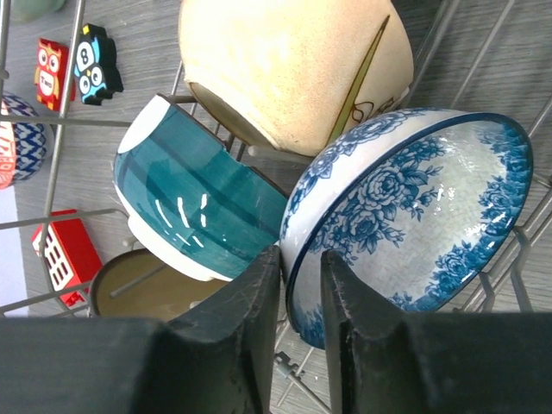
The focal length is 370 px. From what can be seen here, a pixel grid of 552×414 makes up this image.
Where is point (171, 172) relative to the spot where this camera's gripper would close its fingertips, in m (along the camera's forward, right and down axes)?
(0.011, -0.053, -0.034)

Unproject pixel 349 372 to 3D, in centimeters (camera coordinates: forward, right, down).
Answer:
(5.0, 1.0, 2.2)

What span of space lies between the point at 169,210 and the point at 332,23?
98 mm

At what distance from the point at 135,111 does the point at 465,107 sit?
30.7 centimetres

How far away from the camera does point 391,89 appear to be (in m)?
0.16

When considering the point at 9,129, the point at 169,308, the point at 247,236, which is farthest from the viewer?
the point at 9,129

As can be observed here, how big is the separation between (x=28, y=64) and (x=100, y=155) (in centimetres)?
17.7

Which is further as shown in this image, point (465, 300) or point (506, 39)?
point (465, 300)

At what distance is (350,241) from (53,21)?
1.480 ft

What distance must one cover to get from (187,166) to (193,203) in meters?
0.02

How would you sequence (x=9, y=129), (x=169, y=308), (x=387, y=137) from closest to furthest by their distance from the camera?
(x=387, y=137) < (x=169, y=308) < (x=9, y=129)

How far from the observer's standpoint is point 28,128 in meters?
0.43

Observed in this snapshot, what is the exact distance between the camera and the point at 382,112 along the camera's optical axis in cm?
16.7

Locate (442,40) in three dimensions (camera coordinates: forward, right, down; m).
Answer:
(0.212, 0.098, -0.098)

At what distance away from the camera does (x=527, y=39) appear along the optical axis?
0.19 m

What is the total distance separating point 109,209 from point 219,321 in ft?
1.29

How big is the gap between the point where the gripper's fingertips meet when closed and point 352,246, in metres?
0.05

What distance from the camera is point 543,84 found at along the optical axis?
186mm

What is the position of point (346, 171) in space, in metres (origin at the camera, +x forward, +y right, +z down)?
(0.122, 0.023, -0.012)

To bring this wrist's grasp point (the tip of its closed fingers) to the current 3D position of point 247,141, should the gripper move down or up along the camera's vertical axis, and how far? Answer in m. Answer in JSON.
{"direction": "up", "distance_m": 0.049}

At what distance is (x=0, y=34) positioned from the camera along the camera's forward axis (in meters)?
0.23

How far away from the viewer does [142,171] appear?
16.6cm

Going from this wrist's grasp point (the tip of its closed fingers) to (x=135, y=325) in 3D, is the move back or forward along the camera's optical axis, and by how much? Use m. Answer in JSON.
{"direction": "back", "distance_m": 0.114}

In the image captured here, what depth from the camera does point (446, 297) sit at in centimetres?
18.8

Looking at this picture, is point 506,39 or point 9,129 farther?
point 9,129

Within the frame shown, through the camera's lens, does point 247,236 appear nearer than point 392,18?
No

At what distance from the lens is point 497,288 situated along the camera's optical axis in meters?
0.21
